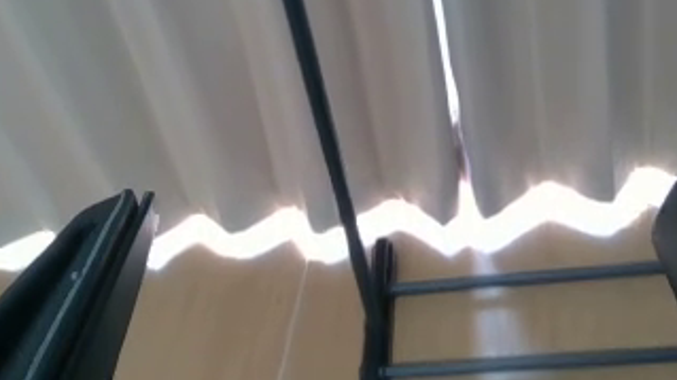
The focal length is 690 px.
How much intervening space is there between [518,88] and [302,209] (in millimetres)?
437

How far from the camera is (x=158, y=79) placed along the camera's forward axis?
1.17m

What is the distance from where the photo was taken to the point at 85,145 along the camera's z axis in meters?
1.24

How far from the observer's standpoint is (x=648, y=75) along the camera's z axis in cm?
104.3

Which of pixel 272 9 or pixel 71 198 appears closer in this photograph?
pixel 272 9

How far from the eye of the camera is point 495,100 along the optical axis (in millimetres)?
1079

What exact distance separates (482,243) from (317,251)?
0.29 meters

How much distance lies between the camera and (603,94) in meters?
1.03

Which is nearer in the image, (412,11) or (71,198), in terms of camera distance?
(412,11)

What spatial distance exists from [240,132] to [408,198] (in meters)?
0.31

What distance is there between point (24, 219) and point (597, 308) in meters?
1.09

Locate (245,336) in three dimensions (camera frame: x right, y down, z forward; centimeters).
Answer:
(-15.3, 23.8, 112.4)

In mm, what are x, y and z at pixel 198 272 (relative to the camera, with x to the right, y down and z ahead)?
(-257, 152, 1273)

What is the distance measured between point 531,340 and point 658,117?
0.41m

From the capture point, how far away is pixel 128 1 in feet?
3.55

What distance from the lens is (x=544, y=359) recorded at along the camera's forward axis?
0.94 metres

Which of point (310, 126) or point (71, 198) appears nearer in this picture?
point (310, 126)

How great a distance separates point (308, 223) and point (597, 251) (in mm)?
495

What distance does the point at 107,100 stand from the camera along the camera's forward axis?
47.35 inches

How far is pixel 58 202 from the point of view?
4.417 feet

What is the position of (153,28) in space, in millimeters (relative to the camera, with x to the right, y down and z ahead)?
(-283, -246, 1094)
